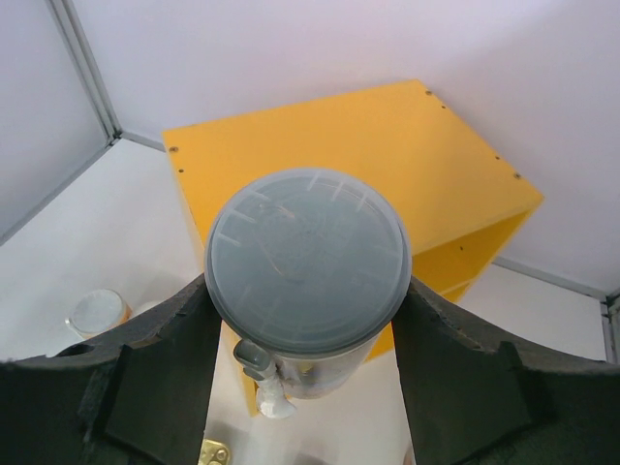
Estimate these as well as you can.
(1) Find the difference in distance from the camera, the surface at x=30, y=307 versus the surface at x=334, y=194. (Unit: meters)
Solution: about 0.504 metres
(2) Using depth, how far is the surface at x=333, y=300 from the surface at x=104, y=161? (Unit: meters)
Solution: about 0.907 metres
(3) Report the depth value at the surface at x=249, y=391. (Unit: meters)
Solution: about 0.470 metres
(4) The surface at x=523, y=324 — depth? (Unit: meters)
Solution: about 0.700 metres
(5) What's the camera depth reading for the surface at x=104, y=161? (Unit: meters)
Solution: about 0.860 metres
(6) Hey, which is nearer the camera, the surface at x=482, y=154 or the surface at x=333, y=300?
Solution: the surface at x=333, y=300
